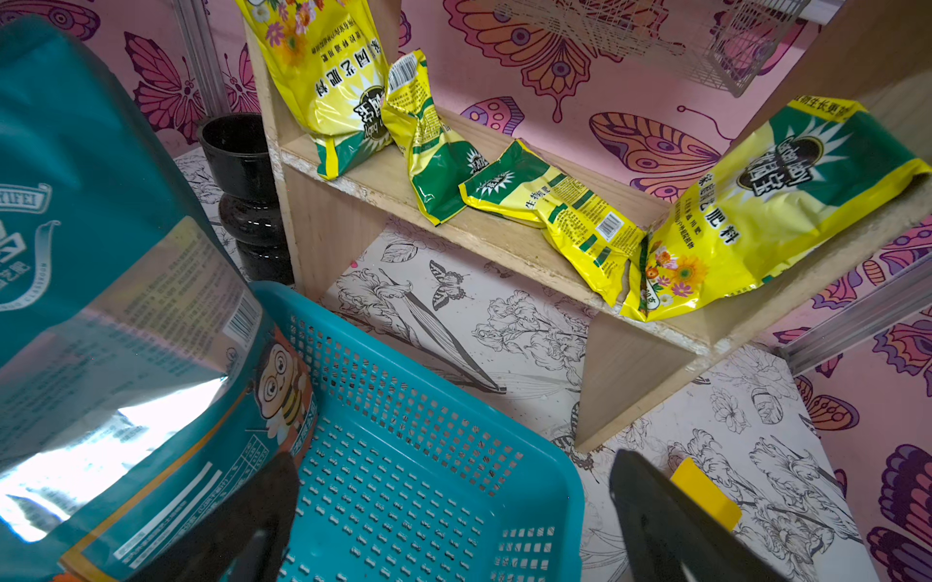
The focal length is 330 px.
Q: What's the planar correction from the current tool axis to the teal foil bag at (101, 302), in cm?
A: 17.5 centimetres left; 1.0 centimetres up
Q: In the direction the gripper is pointing, how far off is the teal basket at (554, 484), in cm?
A: 11.3 centimetres
Q: What vertical jog, in the gripper's own frame, puts the fingertips in line with the teal basket at (554, 484), in cm?
A: 17.3 centimetres down
Q: How far away along the pointing direction is the teal foil bag at (101, 302) from the gripper fingertips, in cm?
A: 7.5 centimetres
Q: Would you say the teal basket at (554, 484) is left or right of the gripper?
A: right
